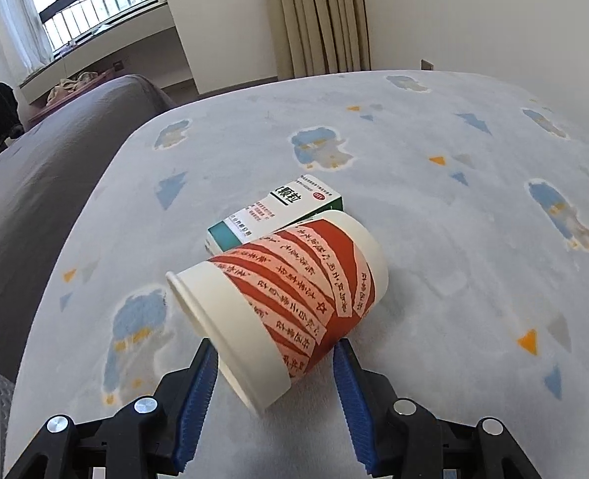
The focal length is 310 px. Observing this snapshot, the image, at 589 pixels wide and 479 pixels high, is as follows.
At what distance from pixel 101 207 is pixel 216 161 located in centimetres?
13.4

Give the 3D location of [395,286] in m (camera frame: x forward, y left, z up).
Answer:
(0.165, -0.058, -0.025)

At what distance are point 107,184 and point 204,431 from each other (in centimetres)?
30.5

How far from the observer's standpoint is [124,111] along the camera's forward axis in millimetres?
722

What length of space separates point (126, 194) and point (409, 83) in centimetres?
41.0

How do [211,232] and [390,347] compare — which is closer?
[390,347]

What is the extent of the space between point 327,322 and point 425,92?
0.388 m

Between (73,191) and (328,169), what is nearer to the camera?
(328,169)

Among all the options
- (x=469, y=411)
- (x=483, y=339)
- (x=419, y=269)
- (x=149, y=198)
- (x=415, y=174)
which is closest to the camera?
(x=469, y=411)

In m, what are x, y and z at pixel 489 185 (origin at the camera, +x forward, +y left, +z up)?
(0.216, -0.163, 0.050)

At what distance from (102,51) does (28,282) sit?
2014mm

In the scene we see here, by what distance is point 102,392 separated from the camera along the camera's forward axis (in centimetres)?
13.7

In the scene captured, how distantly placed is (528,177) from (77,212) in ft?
2.415

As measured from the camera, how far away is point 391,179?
23.2 cm

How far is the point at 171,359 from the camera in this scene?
15.0 cm

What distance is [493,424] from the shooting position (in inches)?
2.37

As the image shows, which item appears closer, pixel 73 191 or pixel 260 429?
pixel 260 429

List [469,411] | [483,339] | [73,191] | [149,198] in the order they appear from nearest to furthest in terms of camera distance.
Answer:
[469,411] < [483,339] < [149,198] < [73,191]

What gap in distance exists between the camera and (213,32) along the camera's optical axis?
1.450 meters

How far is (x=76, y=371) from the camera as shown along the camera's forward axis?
148 mm

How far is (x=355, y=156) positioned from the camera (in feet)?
0.849

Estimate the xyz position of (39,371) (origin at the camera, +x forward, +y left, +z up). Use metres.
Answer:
(0.148, 0.187, -0.090)

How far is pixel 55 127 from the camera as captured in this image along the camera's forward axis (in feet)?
1.926
